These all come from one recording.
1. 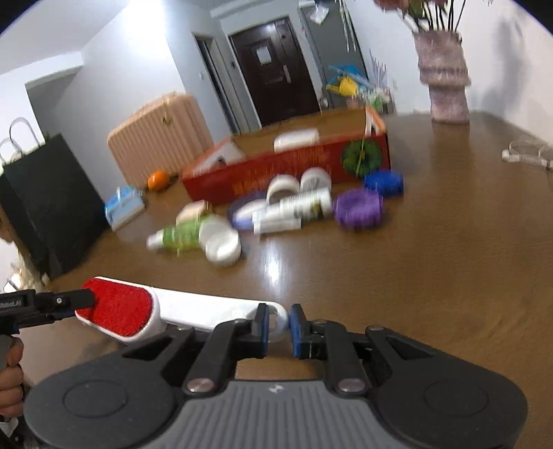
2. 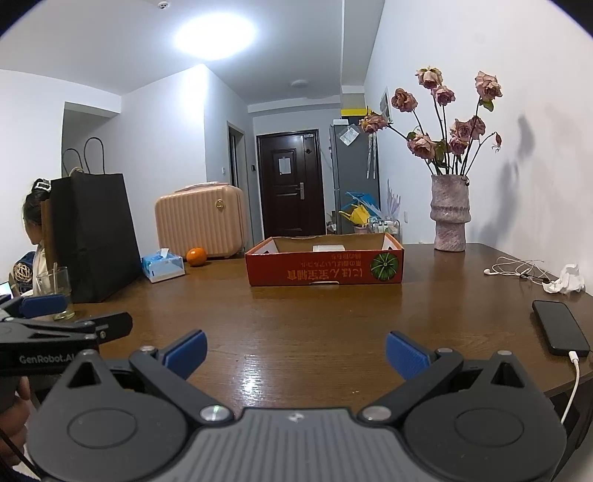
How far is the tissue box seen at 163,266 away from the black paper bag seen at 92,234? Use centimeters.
The distance separating the tissue box seen at 163,266 and the black paper bag seen at 92,234 is roughly 21 cm.
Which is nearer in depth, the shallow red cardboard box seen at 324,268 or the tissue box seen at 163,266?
Out of the shallow red cardboard box seen at 324,268 and the tissue box seen at 163,266, closest to the camera is the shallow red cardboard box.
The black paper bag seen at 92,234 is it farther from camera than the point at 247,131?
No.
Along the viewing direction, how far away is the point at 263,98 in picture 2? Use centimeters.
The point at 263,98 in picture 2 is at a depth of 412 cm.
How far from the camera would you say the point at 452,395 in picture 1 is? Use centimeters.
The point at 452,395 in picture 1 has a depth from the camera of 4 cm.
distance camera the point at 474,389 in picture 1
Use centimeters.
The distance from the camera to the point at 474,389 in picture 1 is 4 cm.
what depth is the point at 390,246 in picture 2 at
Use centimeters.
Measured from the camera, the point at 390,246 in picture 2 is 64 cm away.
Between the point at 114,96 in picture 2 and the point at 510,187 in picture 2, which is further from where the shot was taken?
Looking at the point at 510,187 in picture 2 and the point at 114,96 in picture 2, the one further back is the point at 114,96 in picture 2.
